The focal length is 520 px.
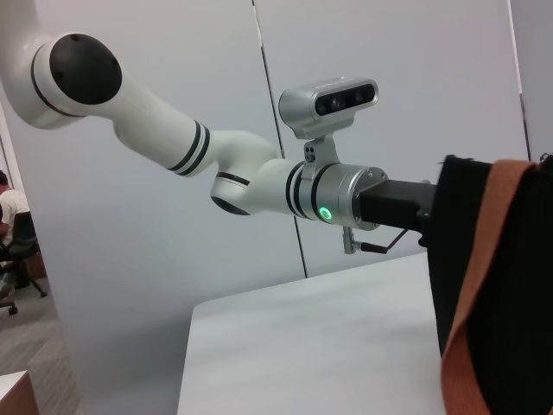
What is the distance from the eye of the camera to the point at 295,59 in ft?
2.768

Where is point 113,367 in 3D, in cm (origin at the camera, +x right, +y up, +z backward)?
(-27.4, -25.8, -85.6)

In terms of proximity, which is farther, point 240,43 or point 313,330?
point 240,43

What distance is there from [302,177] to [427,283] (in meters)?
0.297

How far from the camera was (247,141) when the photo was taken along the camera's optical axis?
0.590 meters

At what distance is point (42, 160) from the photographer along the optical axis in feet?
2.632

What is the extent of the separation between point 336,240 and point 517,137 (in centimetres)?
36.2

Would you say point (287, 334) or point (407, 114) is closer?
point (287, 334)

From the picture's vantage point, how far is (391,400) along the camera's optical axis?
1.438ft

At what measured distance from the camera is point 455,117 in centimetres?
89.5

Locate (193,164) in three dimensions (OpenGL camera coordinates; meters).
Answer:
(-0.096, 0.048, -0.564)

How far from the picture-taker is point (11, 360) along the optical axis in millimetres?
2822

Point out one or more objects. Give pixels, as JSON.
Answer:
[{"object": "bag", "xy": [518, 347]}]

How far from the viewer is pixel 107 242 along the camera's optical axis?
2.727 ft

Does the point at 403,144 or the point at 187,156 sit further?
the point at 403,144

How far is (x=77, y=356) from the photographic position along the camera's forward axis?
0.847 metres

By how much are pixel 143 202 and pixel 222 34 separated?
0.292 meters

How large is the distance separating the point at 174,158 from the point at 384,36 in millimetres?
478
